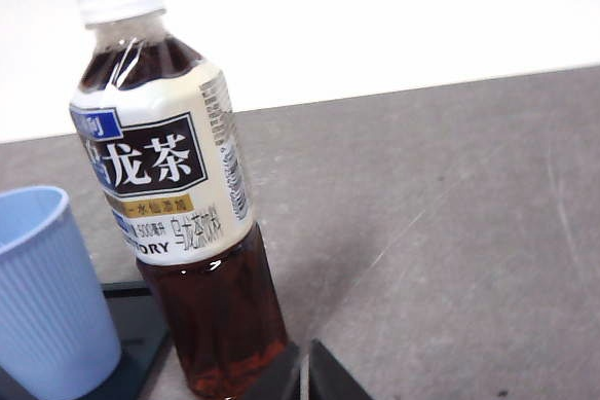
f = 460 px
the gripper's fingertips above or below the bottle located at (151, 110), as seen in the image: below
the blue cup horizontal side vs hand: left
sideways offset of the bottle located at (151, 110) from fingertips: 2.2 inches left
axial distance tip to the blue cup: 4.3 inches
